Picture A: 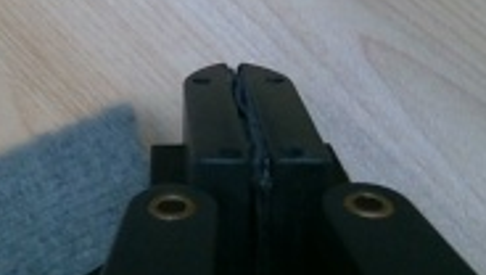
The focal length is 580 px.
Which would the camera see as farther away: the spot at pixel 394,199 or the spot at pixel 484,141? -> The spot at pixel 484,141.
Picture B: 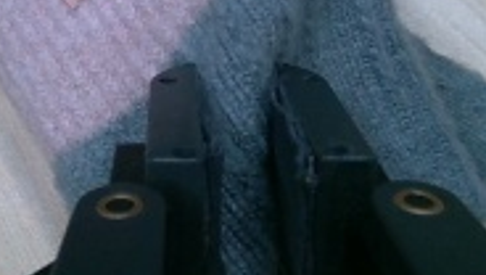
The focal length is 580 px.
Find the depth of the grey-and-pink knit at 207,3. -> Approximately 0.105 metres.
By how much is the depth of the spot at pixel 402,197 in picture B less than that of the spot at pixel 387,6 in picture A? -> 0.057 metres.
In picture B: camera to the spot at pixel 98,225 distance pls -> Approximately 0.065 metres.
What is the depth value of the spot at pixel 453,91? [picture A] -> Approximately 0.127 metres.
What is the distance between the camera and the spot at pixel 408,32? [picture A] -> Approximately 0.129 metres.
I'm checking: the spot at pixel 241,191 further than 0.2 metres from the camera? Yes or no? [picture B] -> No.
